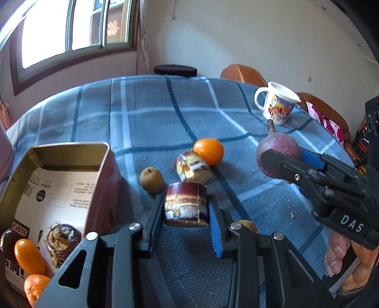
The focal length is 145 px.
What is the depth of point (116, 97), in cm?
24.8
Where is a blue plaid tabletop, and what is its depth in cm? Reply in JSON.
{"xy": [152, 111], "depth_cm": 25.4}
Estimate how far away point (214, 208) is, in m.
0.096
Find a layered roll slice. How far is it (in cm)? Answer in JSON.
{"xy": [186, 204], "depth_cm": 9.5}
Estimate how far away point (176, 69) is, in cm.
161.8
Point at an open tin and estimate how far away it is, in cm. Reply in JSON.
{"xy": [66, 151], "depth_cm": 12.8}
